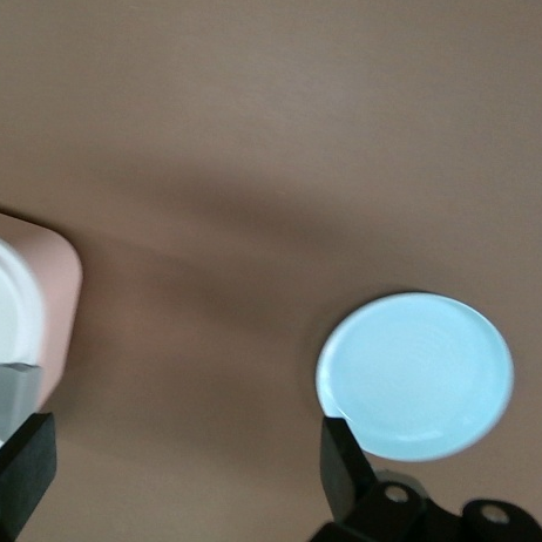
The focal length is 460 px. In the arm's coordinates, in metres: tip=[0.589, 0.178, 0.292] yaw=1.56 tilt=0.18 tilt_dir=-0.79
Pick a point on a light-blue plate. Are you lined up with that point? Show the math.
Light-blue plate: at (415, 368)
Going straight down, the gripper lands at: (245, 250)
Error right in the image ≈ 0.174 m
Error up in the image ≈ -0.122 m
Image right, in the arm's axes = (cos(yaw), sin(yaw)) = (cos(1.56), sin(1.56)) = (0.011, 1.000)
Image up, in the arm's axes = (-sin(yaw), cos(yaw)) = (-1.000, 0.011)
Move = error right · image right + error up · image up = 0.174 · (0.011, 1.000) + (-0.122) · (-1.000, 0.011) = (0.124, 0.173) m
Goal = tip + move = (0.589, 0.178) + (0.124, 0.173) = (0.713, 0.351) m
Distance to move = √(0.124² + 0.173²) = 0.213 m
Lined up (within 0.02 m)? 0.213 ≥ 0.02, so no
